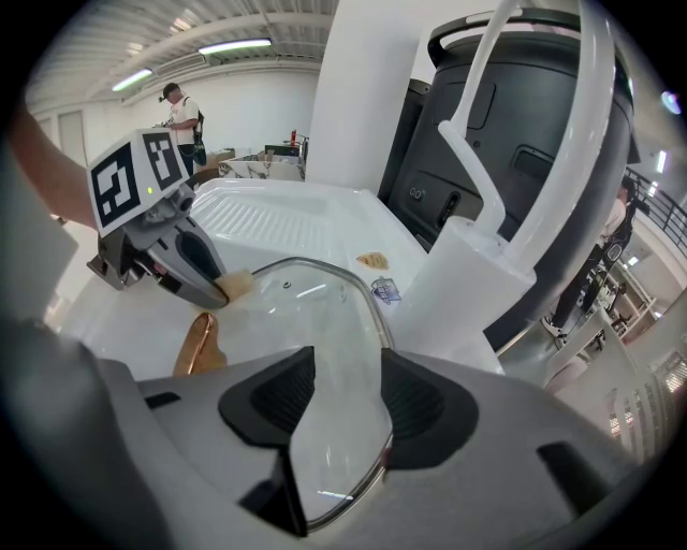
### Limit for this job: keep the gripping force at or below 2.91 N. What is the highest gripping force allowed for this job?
2.91 N

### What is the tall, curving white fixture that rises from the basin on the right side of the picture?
It is a faucet.

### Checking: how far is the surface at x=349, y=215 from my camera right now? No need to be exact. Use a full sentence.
The surface at x=349, y=215 has a depth from the camera of 353 mm.

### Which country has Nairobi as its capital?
Kenya

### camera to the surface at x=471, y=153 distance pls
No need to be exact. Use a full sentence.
Seen from the camera, the surface at x=471, y=153 lies at a depth of 71 mm.

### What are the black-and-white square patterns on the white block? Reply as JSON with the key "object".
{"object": "fiducial markers"}

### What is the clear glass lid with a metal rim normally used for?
Covering a pot or pan

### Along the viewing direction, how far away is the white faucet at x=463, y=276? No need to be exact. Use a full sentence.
The distance from the camera to the white faucet at x=463, y=276 is 64 mm.

